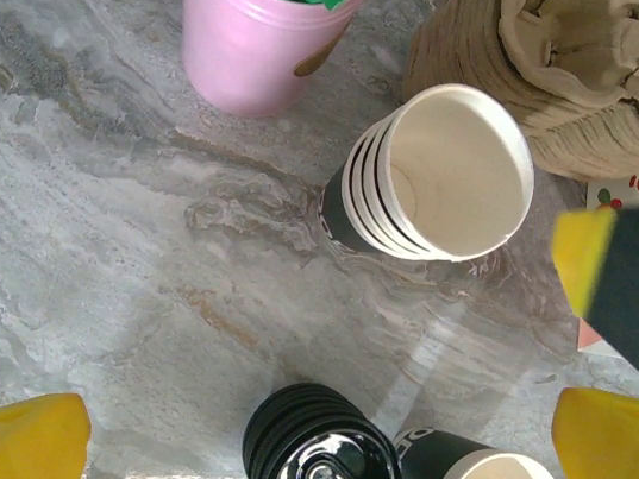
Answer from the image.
1. If I'm looking through this camera, how far away is the point at <5, 279>? (in m) No need to be exact. Reply in plain English.
Estimated at 0.31 meters.
2. If I'm looking through this camera, how far away is the point at <420, 228>? (in m) No need to be exact. Reply in plain English.
Estimated at 0.33 meters.
3. If I'm looking through this camera, how far away is the point at <572, 249>? (in m) No need to be exact. Reply in plain English.
Estimated at 0.15 meters.
4. If I'm looking through this camera, how far away is the point at <528, 232>? (in m) No need to be exact. Reply in plain English.
Estimated at 0.44 meters.
5. If I'm looking through this camera, how far away is the point at <251, 446>? (in m) No need to be exact. Reply in plain English.
Estimated at 0.30 meters.
6. If I'm looking through this camera, how far away is the point at <314, 205>? (in m) No need to be exact. Reply in plain English.
Estimated at 0.38 meters.
7. Give me the range from the camera to the point at <544, 282>. (in m) No need to be exact. Reply in plain English.
That's 0.43 meters.
